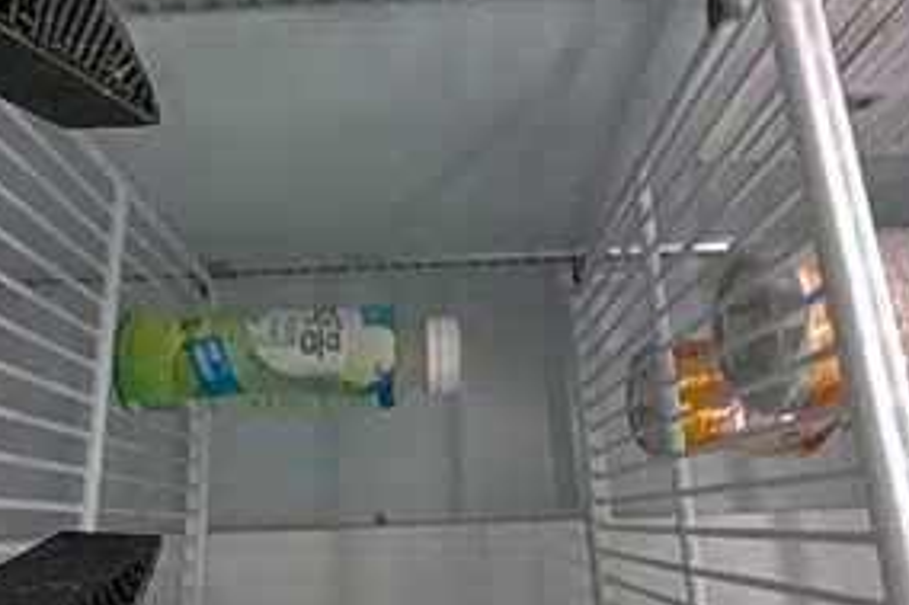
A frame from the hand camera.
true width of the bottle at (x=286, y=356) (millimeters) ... 49
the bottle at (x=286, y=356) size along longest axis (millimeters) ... 173
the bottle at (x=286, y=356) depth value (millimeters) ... 346
